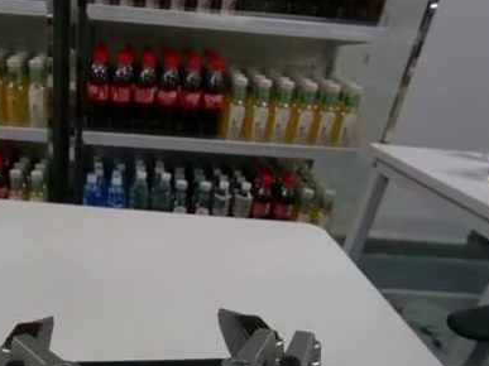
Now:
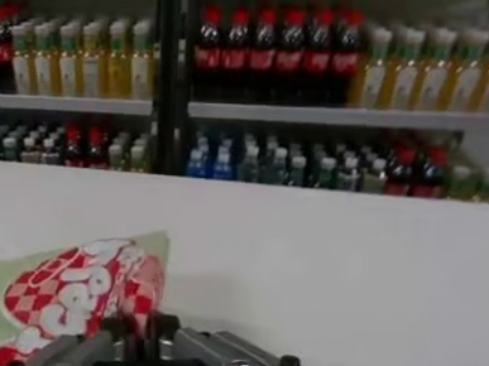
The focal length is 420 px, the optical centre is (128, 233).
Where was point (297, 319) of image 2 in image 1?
[133, 312]
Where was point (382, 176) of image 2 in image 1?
[249, 196]
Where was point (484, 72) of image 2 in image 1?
[316, 114]
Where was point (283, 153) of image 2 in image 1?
[168, 177]
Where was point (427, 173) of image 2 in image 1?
[283, 194]
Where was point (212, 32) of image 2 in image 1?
[101, 69]
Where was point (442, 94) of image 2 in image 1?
[288, 129]
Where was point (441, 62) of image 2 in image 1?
[286, 104]
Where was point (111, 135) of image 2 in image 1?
[12, 160]
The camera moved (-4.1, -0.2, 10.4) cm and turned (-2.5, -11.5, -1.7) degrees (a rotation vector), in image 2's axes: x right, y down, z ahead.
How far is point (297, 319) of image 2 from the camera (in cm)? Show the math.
In image 1: (133, 312)
Lens distortion: small
With the camera's turn undone = (133, 312) rotated by (2.5, 11.5, 1.7) degrees = (216, 296)
Disparity in x = 216 − 297 = -81 px
Pixels from centre = 216 − 128 = 88 px
Depth = (focal length × move right − pixels from centre × move ahead) ÷ disparity = (420 × (-4.1) − 88 × 10.4) ÷ (-81) = (-1722 − 915.2) ÷ (-81) = -2637.2 ÷ (-81) = 32.6 cm
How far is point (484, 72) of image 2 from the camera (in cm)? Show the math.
In image 1: (316, 114)
Lens distortion: small
With the camera's turn undone = (316, 114) rotated by (2.5, 11.5, 1.7) degrees = (437, 85)
Disparity in x = 437 − 484 = -47 px
Pixels from centre = 437 − 128 = 309 px
Depth = (focal length × move right − pixels from centre × move ahead) ÷ disparity = (420 × (-4.1) − 309 × 10.4) ÷ (-47) = (-1722 − 3213.6) ÷ (-47) = -4935.6 ÷ (-47) = 105.0 cm
